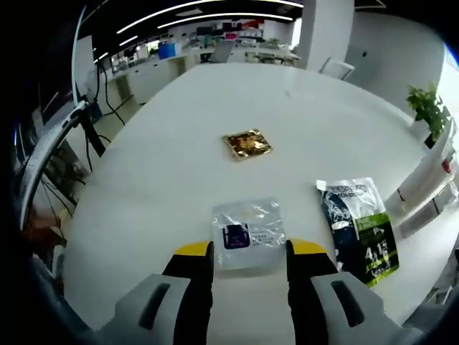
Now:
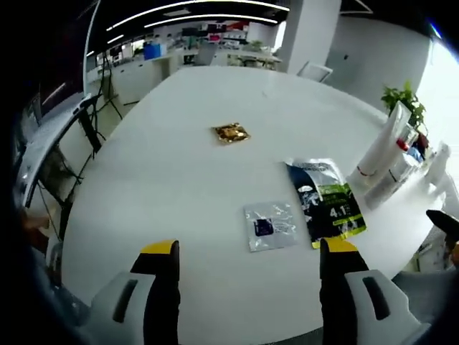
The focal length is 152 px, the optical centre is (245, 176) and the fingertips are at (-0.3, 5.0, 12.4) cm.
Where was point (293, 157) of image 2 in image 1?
[326, 180]
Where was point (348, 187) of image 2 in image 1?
[387, 217]
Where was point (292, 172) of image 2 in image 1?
[326, 200]
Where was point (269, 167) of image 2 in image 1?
[296, 194]
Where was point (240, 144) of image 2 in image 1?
[260, 159]
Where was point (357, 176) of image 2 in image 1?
[396, 200]
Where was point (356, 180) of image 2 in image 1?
[394, 205]
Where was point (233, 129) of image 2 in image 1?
[250, 138]
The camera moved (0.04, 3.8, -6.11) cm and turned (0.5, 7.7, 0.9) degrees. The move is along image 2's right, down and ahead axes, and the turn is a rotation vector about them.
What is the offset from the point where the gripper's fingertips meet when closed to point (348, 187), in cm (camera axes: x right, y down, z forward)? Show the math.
Same point in image 1: (387, 217)
Lens distortion: too large to triangulate
Estimated depth ~ 23.5 cm
Right of the camera ~ 19.3 cm
Down from the camera ~ 2.1 cm
Offset = (right, down, depth) - fingertips = (19.3, 2.1, 23.5) - (-0.3, 5.0, 12.4) = (19.6, -2.9, 11.1) cm
Between the fingers? no
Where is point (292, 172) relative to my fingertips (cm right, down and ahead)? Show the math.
Same point in image 1: (326, 200)
Lens distortion: too large to triangulate
Estimated depth ~ 24.5 cm
Right of the camera ~ 8.0 cm
Down from the camera ~ -0.7 cm
Offset = (right, down, depth) - fingertips = (8.0, -0.7, 24.5) - (-0.3, 5.0, 12.4) = (8.3, -5.7, 12.1) cm
Between the fingers? no
